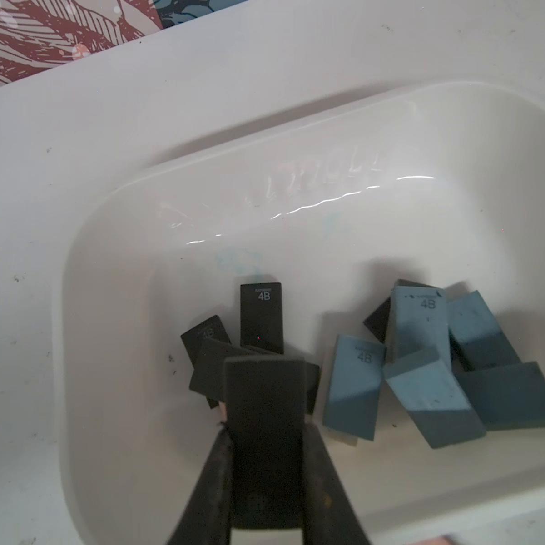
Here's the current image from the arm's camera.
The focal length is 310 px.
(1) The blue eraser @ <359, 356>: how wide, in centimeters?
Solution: The blue eraser @ <359, 356> is roughly 2.4 cm across.
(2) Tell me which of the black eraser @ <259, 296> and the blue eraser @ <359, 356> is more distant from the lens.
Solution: Between the black eraser @ <259, 296> and the blue eraser @ <359, 356>, the one lying at greater depth is the black eraser.
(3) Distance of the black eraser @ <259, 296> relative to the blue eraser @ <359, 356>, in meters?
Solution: From the blue eraser @ <359, 356> to the black eraser @ <259, 296> it is 0.064 m.
